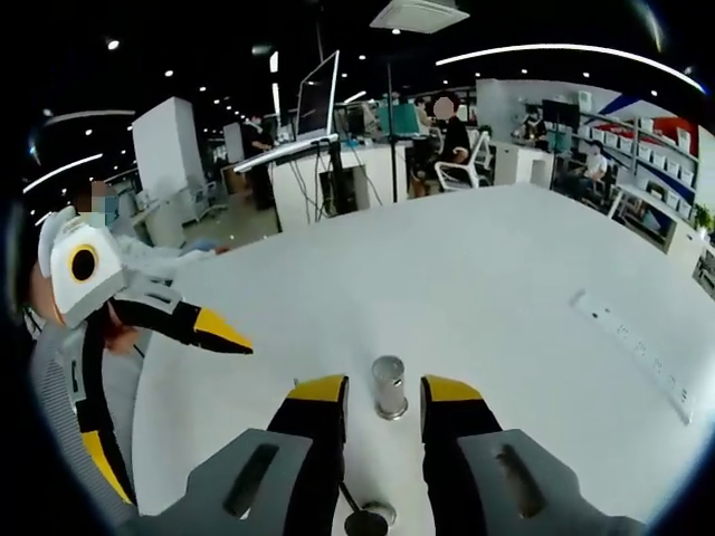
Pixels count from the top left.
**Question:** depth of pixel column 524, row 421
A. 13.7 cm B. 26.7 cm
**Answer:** A

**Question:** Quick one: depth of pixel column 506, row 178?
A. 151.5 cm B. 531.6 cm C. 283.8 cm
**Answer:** C

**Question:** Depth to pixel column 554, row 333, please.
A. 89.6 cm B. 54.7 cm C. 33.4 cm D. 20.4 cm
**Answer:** D

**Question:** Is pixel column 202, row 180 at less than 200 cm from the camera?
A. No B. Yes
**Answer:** A

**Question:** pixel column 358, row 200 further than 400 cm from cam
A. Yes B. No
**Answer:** B

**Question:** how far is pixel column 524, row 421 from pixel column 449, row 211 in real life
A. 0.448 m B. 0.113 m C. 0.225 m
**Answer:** A

